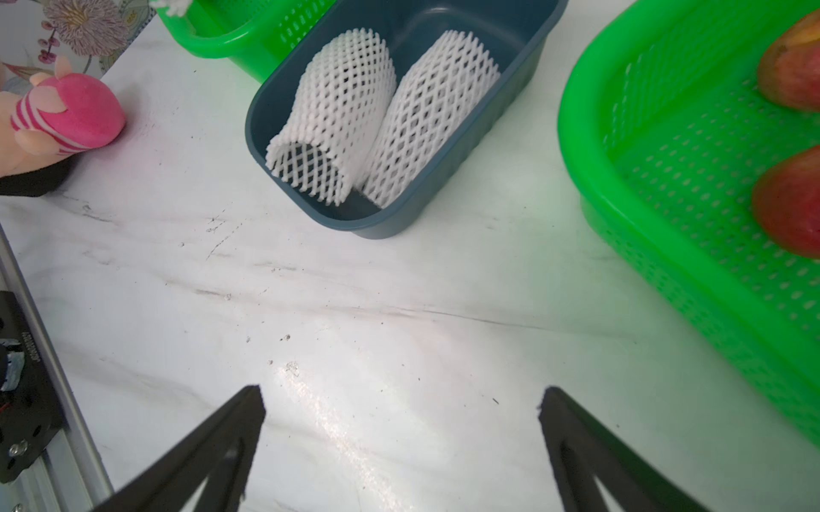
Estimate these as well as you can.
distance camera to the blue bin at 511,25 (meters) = 0.258
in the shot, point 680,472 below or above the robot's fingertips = below
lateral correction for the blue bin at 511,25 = right
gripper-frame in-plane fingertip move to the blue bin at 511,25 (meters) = 0.096 to the right, 0.138 up
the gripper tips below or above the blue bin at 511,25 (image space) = below
